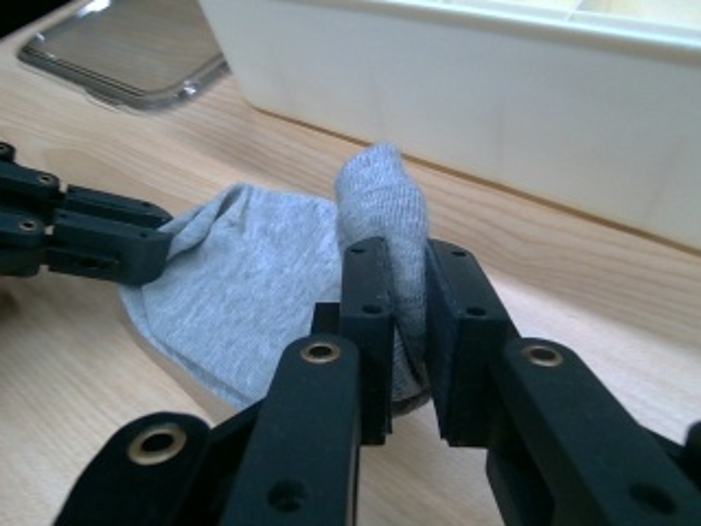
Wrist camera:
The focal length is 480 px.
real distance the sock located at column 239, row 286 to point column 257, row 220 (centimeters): 3.1
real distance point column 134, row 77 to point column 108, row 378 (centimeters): 22.6
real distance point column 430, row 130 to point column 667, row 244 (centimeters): 10.0
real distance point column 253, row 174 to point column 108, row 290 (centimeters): 8.5
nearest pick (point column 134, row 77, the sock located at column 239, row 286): sock located at column 239, row 286
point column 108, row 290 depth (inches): 8.2
